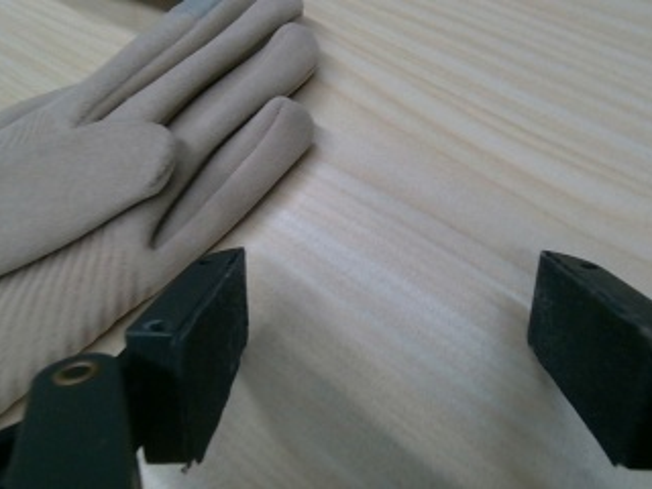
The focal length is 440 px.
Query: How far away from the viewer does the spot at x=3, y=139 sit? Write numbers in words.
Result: Five inches.
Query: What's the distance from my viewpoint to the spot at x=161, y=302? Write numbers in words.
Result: Three inches.
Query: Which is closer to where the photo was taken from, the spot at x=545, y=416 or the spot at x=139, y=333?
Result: The spot at x=139, y=333.
